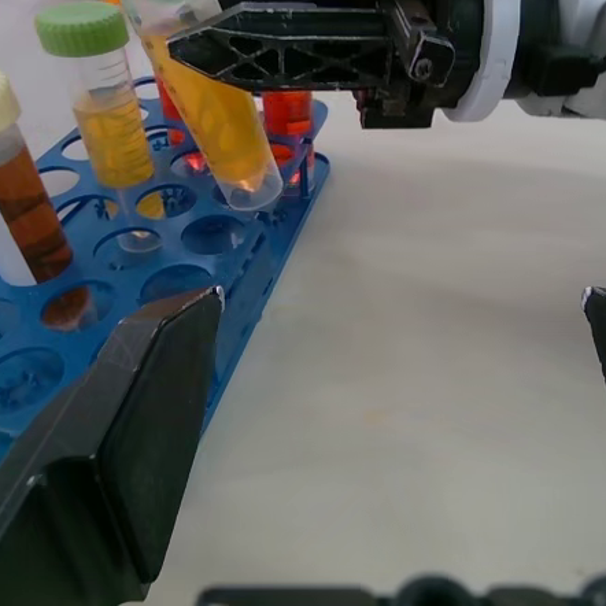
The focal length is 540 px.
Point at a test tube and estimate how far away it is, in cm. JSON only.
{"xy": [84, 33], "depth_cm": 21.2}
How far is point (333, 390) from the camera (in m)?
0.235
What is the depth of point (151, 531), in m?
0.069
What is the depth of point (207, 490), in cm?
20.2
